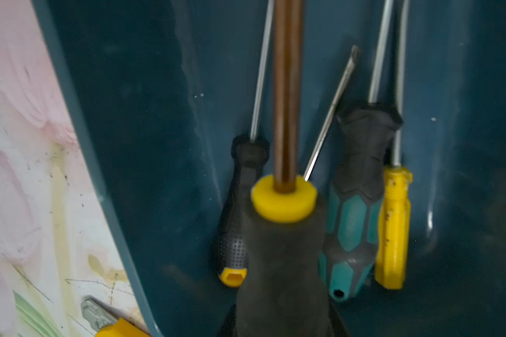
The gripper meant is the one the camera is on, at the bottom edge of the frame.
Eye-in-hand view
**Question:** I want to touch the screwdriver at [368, 122]. How should I move, in my own frame?
**Answer:** That's 3.8 cm right, 5.5 cm up and 4.7 cm forward.

